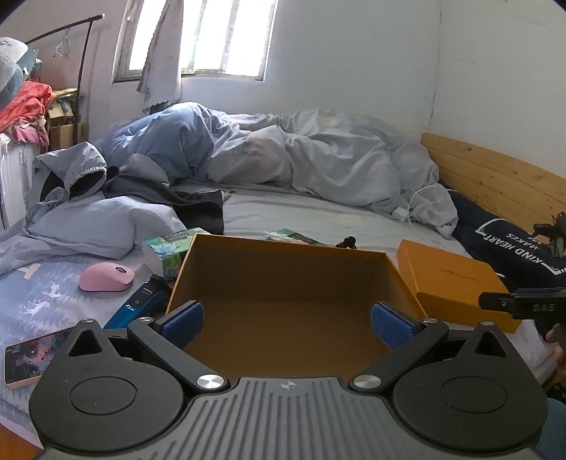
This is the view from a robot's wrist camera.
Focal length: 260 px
From where this photo was taken, how far away is the green carton at column 166, row 253, in inches? -> The green carton at column 166, row 253 sits about 14.5 inches away.
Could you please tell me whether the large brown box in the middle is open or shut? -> The large brown box is open.
How far back from the lens is the point at column 290, row 279, in inches? -> Maybe 14.1 inches.
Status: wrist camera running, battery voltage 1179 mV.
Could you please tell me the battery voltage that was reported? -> 1179 mV
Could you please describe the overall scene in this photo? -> The photo shows a bedroom with a large bed covered in rumpled grey and blue bedding, beneath a bright window. Several items lie on the bed, including an open brown box, an orange-brown box or lid and a pink rounded object. Dark gripper parts fill the lower part of the view.
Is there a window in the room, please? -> Yes, there is a window on the back wall.
Which object has the greater depth, the orange lid at column 454, row 283 or the pink mouse at column 106, row 278? -> I think the orange lid.
